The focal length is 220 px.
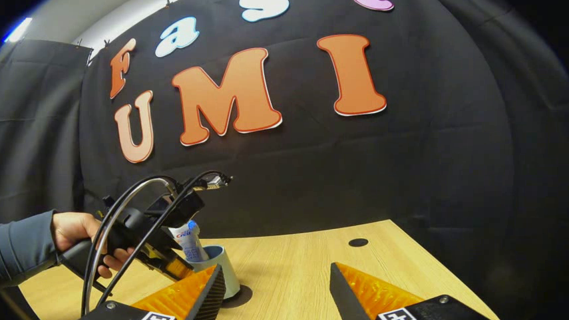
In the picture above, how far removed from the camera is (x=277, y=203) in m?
0.658

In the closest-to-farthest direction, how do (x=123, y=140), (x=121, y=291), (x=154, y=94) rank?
(x=121, y=291), (x=154, y=94), (x=123, y=140)

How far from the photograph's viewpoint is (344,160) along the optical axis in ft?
1.989

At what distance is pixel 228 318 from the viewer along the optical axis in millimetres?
253

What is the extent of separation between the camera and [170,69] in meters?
0.692

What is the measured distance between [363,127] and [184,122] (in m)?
0.585

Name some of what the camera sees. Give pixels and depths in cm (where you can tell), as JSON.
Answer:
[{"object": "toothpaste tube", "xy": [189, 239], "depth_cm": 29.1}, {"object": "coaster", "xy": [242, 297], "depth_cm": 32.2}, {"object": "cup", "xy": [223, 261]}]

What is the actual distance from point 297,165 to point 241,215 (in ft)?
0.885

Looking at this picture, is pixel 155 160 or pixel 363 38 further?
pixel 155 160

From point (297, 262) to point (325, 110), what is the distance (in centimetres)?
47.2

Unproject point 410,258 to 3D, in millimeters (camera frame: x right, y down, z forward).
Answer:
(280, 234, 358)

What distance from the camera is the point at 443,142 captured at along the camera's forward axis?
0.534 m

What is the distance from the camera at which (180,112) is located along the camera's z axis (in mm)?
684

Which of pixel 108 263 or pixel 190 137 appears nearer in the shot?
pixel 108 263

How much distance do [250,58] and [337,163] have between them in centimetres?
47.4

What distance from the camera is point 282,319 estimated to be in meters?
0.246

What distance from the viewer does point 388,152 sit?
1.895 feet

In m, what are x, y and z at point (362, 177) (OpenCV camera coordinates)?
(0.232, 0.055, 0.602)
